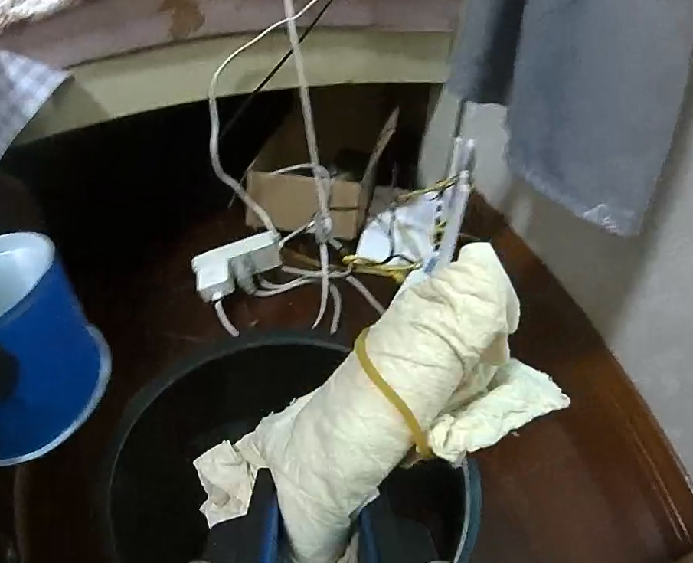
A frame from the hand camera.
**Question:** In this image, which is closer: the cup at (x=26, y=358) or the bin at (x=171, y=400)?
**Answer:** The cup

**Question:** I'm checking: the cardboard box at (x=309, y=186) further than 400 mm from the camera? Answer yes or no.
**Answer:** Yes

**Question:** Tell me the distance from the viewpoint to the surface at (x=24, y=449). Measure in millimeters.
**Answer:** 123 mm

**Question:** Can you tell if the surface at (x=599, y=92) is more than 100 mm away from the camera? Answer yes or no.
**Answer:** Yes

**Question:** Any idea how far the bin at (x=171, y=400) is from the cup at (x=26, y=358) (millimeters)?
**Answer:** 203 mm

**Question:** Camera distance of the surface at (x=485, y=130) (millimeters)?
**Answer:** 781 mm

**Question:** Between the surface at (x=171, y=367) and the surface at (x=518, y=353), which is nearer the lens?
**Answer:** The surface at (x=171, y=367)

